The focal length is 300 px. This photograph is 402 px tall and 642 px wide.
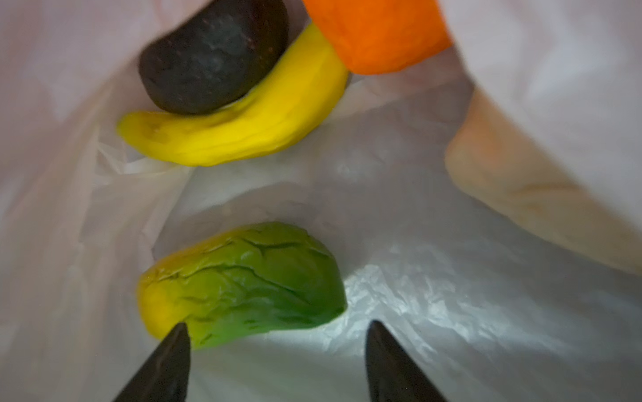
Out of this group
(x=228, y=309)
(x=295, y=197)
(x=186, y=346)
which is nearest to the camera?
(x=186, y=346)

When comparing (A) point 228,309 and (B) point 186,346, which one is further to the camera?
(A) point 228,309

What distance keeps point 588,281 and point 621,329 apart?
16mm

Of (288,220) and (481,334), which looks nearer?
(481,334)

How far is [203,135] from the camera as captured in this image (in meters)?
0.133

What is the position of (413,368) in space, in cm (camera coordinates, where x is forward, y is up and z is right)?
(8.2, -3.8, 2.2)

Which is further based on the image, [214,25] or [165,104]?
[165,104]

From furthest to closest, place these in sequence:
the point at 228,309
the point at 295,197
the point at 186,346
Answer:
the point at 295,197
the point at 228,309
the point at 186,346

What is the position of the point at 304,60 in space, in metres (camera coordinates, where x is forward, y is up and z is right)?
(0.123, 0.056, -0.008)

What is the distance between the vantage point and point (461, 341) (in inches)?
5.51

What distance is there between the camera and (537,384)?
13.2 cm

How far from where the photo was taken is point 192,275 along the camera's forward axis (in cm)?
13.2

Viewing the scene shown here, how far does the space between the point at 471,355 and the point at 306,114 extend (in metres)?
0.115

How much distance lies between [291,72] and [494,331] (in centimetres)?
12.7

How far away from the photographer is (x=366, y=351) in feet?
0.346

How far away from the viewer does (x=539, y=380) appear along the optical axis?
0.132m

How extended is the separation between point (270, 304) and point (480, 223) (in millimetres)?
91

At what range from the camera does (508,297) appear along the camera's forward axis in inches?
5.22

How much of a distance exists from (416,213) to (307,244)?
5.0 cm

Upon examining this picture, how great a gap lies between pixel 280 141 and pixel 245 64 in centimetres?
3.5

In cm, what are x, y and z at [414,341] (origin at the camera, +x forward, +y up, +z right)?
(14.6, -5.7, 3.9)

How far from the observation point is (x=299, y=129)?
0.134 metres

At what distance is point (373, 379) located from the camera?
0.097 m
